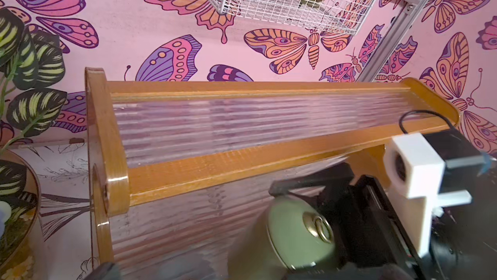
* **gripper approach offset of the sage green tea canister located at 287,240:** 8.8 centimetres.
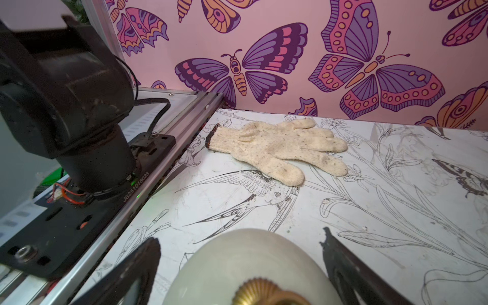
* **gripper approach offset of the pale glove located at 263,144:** 17.9 centimetres.
